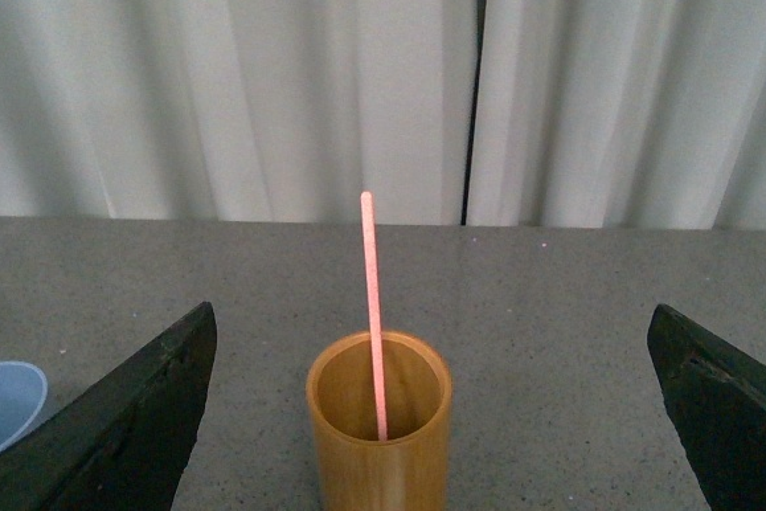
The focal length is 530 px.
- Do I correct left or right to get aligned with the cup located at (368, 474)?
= left
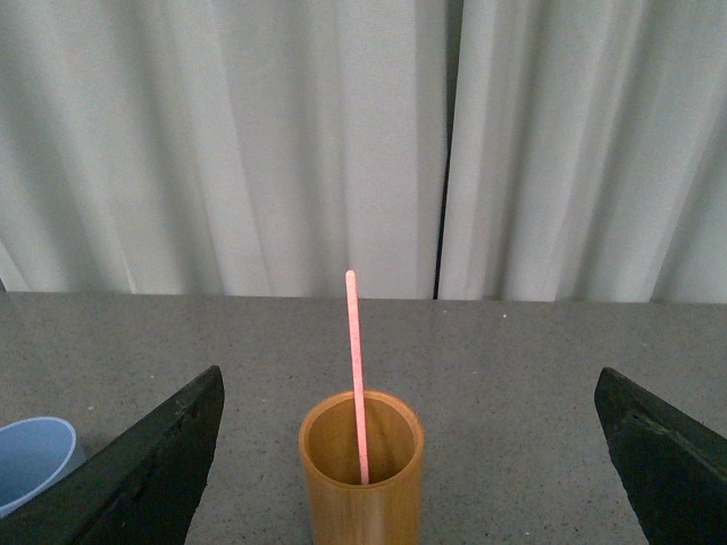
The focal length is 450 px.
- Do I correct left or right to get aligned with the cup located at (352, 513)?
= left
